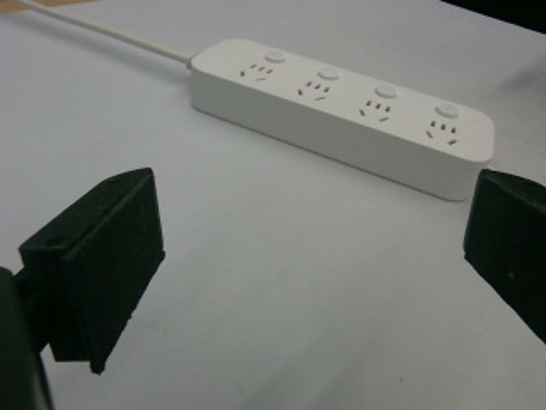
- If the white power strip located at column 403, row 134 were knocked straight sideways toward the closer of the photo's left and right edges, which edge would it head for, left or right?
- right
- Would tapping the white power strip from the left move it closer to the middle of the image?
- no
